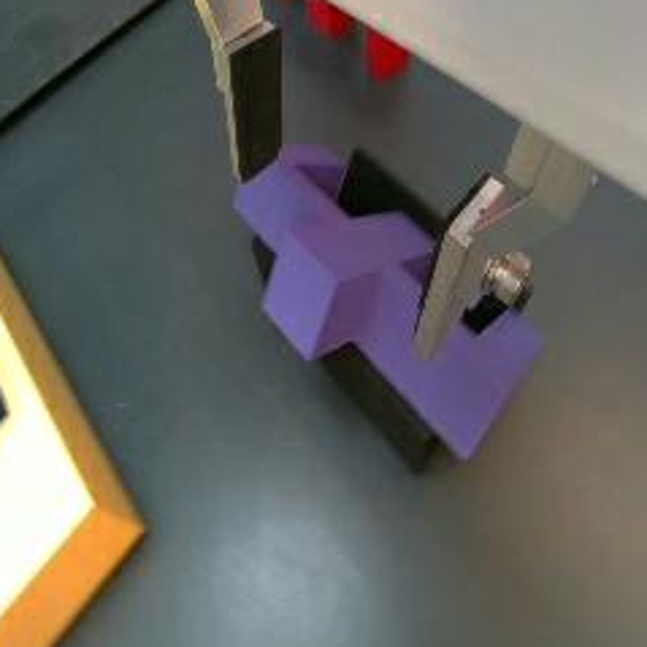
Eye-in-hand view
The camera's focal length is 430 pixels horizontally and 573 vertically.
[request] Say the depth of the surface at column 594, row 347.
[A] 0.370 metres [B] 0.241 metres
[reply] B
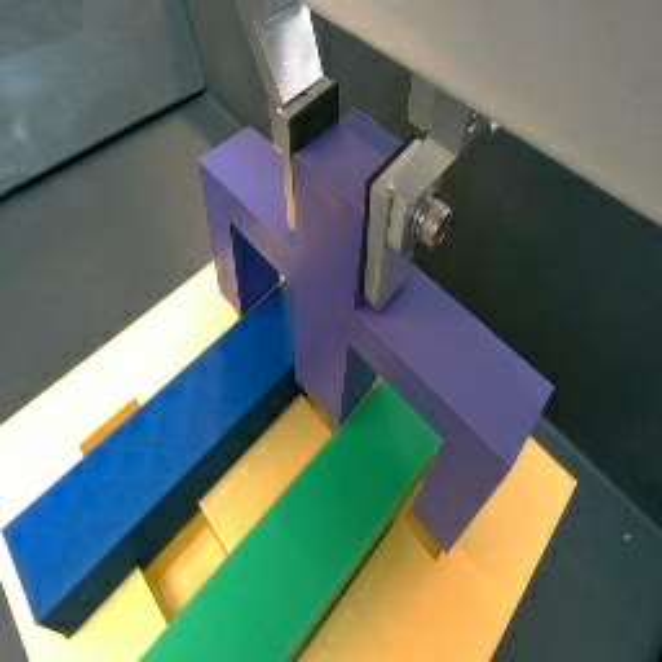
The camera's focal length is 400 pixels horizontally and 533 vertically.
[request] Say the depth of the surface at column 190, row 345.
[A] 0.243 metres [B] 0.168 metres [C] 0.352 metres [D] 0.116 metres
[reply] A
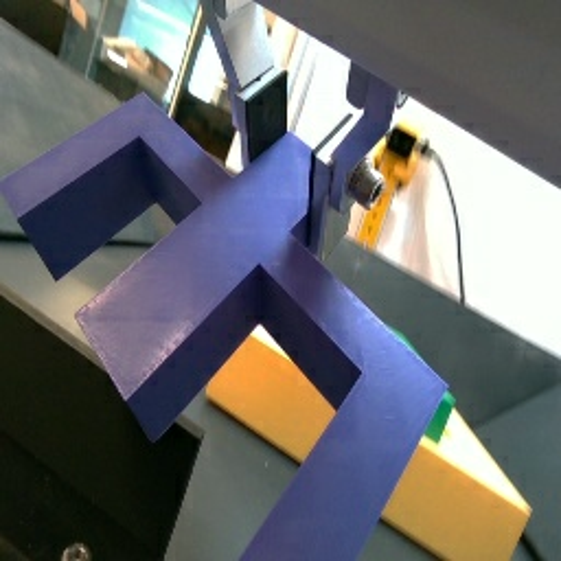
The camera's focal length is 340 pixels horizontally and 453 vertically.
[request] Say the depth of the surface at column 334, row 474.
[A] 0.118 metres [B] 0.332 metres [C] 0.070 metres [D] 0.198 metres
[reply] A
